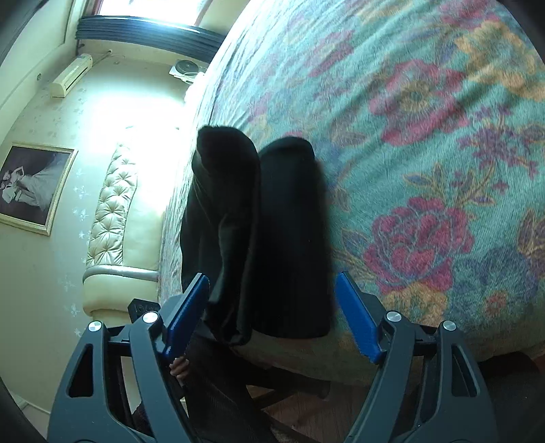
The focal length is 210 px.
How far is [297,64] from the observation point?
0.877 feet

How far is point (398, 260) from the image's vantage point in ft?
0.422

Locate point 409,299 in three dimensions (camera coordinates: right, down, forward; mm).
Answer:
(91, 53, 115)

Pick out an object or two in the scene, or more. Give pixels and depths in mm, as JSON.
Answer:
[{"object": "padded headboard", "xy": [112, 218], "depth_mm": 1248}, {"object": "black pants", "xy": [272, 238], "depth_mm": 199}]

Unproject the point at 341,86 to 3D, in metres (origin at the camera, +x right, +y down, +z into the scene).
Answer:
(0.074, -0.151, 0.191)

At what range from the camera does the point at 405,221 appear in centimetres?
12.8

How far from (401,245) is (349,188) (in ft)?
0.228

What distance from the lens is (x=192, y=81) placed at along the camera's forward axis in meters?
2.281

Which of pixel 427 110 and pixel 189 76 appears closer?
pixel 427 110

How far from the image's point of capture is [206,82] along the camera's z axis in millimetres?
1125

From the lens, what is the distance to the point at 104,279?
1.032 m

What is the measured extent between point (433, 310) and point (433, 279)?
0.069 ft

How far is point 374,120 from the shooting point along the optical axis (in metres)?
0.156

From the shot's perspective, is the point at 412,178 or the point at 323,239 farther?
the point at 323,239

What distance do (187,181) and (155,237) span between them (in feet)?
2.493

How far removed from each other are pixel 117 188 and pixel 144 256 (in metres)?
0.645

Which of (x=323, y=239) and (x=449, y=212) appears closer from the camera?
(x=449, y=212)

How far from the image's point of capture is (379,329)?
0.070 m
